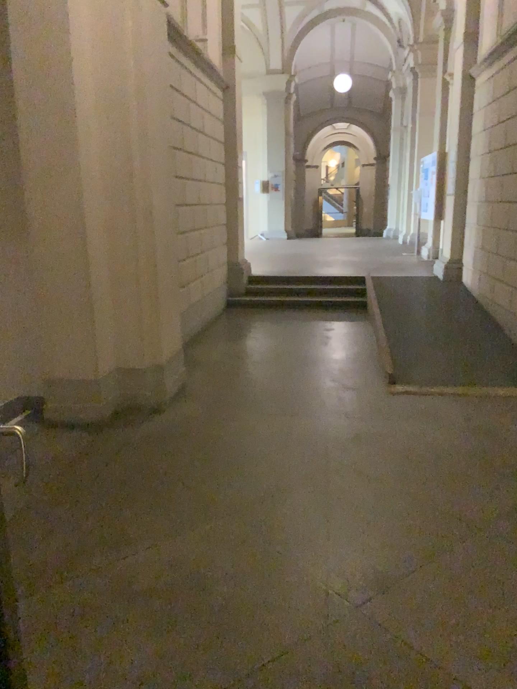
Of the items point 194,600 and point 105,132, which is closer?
point 194,600

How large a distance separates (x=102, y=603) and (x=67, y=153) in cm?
259

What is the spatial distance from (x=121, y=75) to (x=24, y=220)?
1.20 m

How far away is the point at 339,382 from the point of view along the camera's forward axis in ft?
15.9

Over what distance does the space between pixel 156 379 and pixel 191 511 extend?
1.56 m

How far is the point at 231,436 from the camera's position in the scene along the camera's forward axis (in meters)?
3.79

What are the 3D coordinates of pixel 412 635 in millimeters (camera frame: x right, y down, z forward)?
(541, 1044, 2014)

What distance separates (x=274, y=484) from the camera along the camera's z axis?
3.12m

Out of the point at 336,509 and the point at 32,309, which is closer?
the point at 336,509

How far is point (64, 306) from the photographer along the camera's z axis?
3764mm

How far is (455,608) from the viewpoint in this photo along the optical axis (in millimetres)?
2154

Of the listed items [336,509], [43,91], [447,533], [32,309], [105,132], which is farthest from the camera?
[32,309]

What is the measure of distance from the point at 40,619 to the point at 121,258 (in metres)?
2.48

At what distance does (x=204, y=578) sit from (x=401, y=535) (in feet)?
3.02

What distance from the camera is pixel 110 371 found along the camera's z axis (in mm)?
4055

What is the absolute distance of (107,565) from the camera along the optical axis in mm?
2398

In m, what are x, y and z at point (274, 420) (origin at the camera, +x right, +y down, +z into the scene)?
(0.12, 0.59, 4.07)

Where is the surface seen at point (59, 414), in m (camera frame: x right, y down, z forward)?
(-1.35, 0.53, 3.92)

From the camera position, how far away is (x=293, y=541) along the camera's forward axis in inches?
101

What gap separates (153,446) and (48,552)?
45.9 inches

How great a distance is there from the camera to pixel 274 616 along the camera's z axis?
2.11 metres

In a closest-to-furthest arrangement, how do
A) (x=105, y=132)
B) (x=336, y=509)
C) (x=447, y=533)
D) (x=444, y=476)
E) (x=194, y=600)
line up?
(x=194, y=600) → (x=447, y=533) → (x=336, y=509) → (x=444, y=476) → (x=105, y=132)

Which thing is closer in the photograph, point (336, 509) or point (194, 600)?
point (194, 600)
